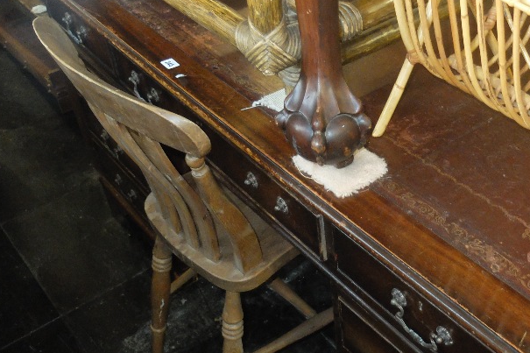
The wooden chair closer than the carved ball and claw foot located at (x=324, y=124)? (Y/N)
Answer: N
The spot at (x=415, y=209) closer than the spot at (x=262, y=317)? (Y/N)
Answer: Y
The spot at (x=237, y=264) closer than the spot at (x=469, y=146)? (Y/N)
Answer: N
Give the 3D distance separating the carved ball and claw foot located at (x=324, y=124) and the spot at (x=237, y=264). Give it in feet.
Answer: distance from the carved ball and claw foot located at (x=324, y=124) to the spot at (x=237, y=264) is roughly 1.4 ft
